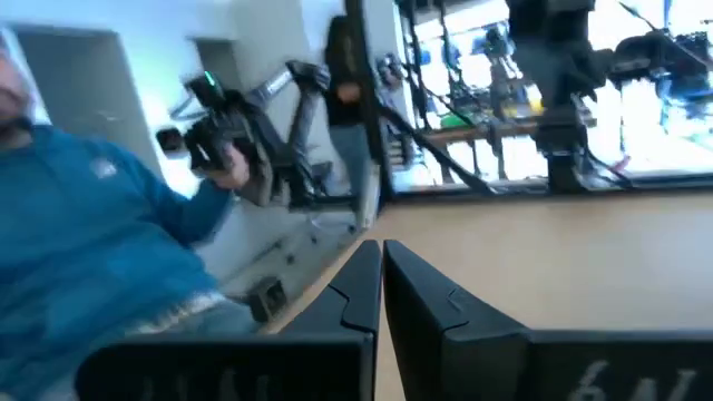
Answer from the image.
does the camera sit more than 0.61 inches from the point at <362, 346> Yep
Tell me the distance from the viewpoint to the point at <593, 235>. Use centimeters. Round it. 52 centimeters
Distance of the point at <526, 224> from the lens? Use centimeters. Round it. 60 centimeters
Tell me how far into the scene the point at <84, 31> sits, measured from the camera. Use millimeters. 2594 millimeters
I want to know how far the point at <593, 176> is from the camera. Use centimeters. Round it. 67 centimeters
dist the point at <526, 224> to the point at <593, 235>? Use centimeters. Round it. 10 centimeters
